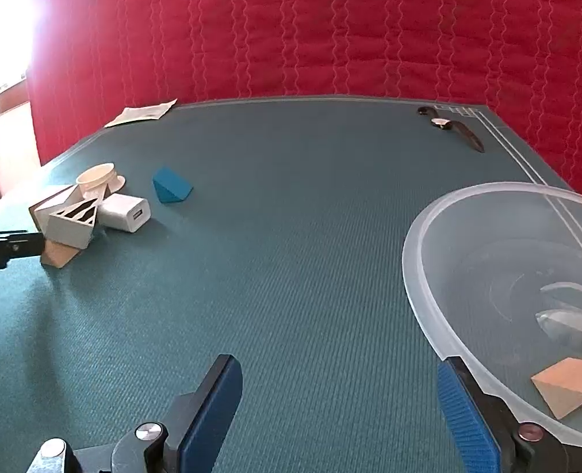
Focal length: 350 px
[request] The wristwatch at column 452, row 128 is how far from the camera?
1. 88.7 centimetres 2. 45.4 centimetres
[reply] 2
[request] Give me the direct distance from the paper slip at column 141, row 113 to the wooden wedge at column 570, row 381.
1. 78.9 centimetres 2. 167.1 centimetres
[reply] 1
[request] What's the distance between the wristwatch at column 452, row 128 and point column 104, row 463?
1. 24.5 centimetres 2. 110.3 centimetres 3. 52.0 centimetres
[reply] 3
